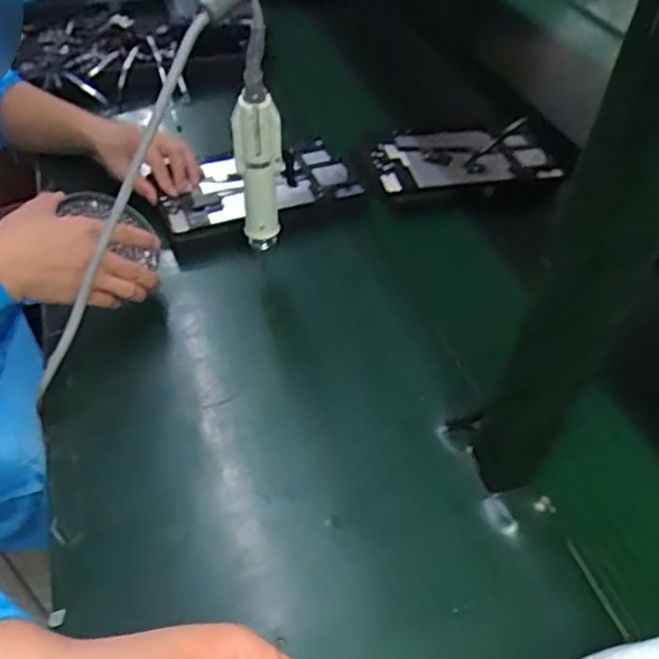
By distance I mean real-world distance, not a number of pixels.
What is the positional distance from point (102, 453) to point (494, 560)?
341 millimetres

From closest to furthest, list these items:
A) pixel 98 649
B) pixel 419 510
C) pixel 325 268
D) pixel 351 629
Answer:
pixel 98 649 → pixel 351 629 → pixel 419 510 → pixel 325 268

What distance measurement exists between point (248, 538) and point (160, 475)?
9.6 centimetres

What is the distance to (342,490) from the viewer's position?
533 mm

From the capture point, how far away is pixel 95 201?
0.663 m

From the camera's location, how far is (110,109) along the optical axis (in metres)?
1.022

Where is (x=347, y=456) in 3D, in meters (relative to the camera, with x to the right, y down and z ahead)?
(0.016, 0.112, 0.555)

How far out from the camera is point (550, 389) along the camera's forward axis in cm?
47.1

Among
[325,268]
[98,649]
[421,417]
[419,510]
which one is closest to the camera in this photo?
[98,649]

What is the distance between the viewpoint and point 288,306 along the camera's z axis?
698 mm

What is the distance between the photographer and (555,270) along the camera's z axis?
1.284 feet

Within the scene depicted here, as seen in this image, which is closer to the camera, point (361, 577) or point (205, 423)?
point (361, 577)

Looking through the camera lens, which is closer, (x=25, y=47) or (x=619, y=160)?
(x=619, y=160)

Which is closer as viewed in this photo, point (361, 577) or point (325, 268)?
point (361, 577)

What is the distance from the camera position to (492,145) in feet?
3.113

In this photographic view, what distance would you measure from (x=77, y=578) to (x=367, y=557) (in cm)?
22.2

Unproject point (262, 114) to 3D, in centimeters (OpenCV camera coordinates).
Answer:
(-6.2, -19.7, 59.1)

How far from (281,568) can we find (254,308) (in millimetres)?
300

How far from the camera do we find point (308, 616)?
47.0 cm

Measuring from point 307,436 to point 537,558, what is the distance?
212 millimetres

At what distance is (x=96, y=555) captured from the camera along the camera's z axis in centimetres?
47.2

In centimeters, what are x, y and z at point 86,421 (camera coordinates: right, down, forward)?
(-21.8, 8.3, 55.5)

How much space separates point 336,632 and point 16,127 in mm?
766
